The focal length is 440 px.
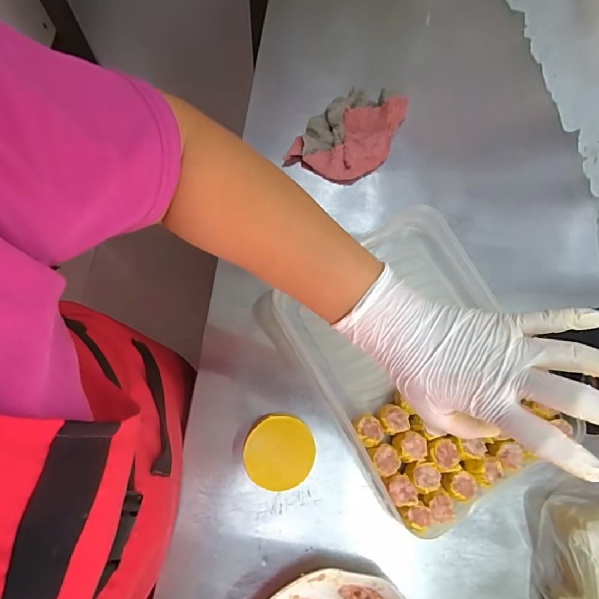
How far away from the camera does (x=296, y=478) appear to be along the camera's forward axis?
428 millimetres

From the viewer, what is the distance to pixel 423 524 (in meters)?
0.42

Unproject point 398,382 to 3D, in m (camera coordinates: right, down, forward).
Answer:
(0.068, 0.058, 0.302)

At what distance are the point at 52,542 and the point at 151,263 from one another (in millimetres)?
356

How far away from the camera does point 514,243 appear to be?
548mm

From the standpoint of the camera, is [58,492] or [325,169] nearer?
[58,492]

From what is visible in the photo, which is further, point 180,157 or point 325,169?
point 325,169

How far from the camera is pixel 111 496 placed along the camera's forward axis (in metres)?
0.23

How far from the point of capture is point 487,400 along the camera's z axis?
0.907ft

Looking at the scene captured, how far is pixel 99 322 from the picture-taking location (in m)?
0.44

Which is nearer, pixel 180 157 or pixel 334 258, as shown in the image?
pixel 180 157

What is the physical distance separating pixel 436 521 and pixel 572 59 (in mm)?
642

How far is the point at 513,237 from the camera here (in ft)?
1.81

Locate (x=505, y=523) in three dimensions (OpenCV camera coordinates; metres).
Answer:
(0.219, 0.240, 0.464)

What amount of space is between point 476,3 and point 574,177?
304 millimetres

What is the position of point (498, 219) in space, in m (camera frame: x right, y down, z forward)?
(0.247, -0.098, 0.562)

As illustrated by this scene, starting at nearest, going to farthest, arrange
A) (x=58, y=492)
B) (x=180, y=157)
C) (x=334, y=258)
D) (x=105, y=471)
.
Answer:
1. (x=58, y=492)
2. (x=105, y=471)
3. (x=180, y=157)
4. (x=334, y=258)

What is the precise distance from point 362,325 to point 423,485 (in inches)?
9.08

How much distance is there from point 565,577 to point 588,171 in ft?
1.58

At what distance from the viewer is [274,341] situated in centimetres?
51.1

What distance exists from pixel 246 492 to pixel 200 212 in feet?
1.02

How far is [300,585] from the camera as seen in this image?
1.317 ft

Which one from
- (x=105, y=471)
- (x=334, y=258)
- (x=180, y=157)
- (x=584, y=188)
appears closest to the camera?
(x=105, y=471)
